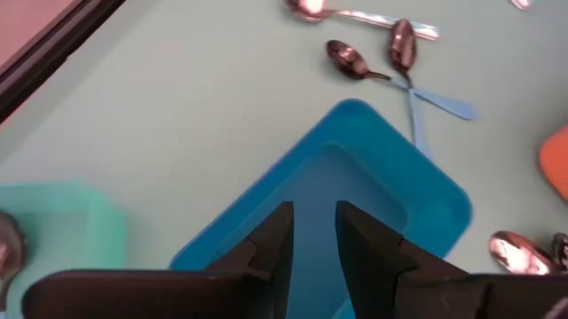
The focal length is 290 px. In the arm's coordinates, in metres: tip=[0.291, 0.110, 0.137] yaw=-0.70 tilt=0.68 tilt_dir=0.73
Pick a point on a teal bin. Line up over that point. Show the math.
Teal bin: at (61, 221)
Spot straight below the gripper: (280, 237)
Error right in the image ≈ -0.180 m
Error up in the image ≈ 0.010 m
Image right, in the arm's axes = (cos(yaw), sin(yaw)) = (cos(-0.70), sin(-0.70)) = (0.765, -0.644)
Image up, in the arm's axes = (-sin(yaw), cos(yaw)) = (0.644, 0.765)
Move = error right × image right + error up × image up = -0.180 × (0.765, -0.644) + 0.010 × (0.644, 0.765) = (-0.131, 0.124) m
New position = tip + move = (0.291, 0.110) + (-0.131, 0.124) = (0.160, 0.234) m
Length of the move = √((-0.131)² + 0.124²) = 0.180 m
Lined up before moving (within 0.02 m)? 0.180 ≥ 0.02, so no
